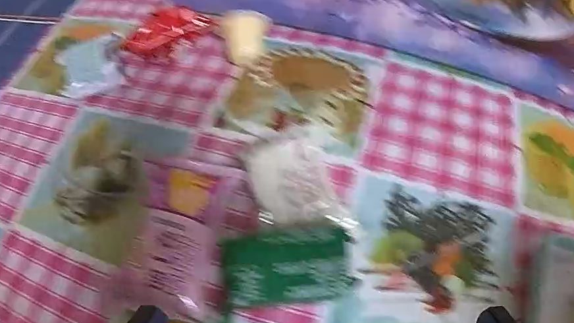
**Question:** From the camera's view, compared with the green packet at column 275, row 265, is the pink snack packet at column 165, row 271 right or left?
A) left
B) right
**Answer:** A

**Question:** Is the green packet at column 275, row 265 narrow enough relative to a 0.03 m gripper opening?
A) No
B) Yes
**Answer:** A

